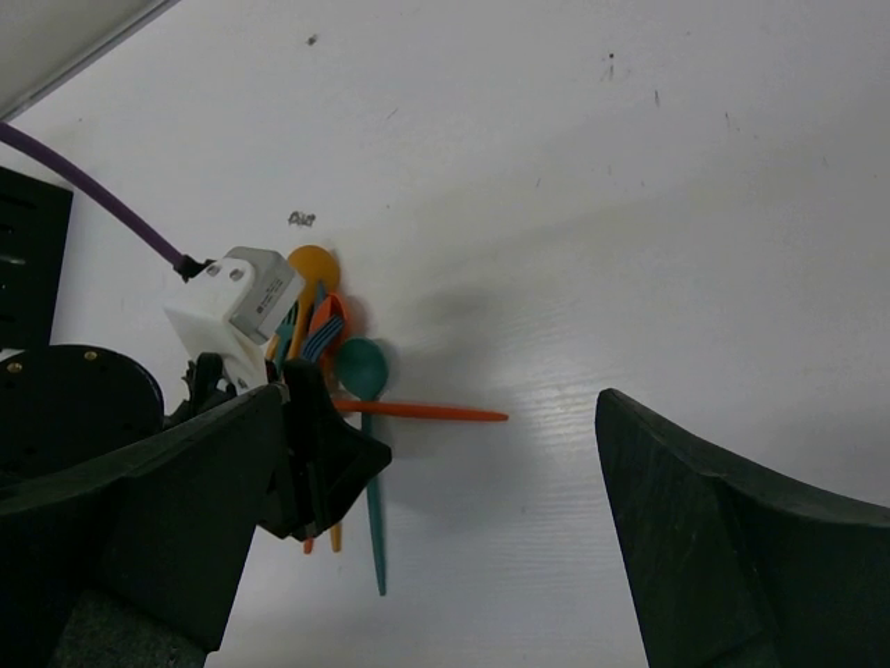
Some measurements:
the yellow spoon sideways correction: Left 4 inches.
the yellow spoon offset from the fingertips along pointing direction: 9 inches.
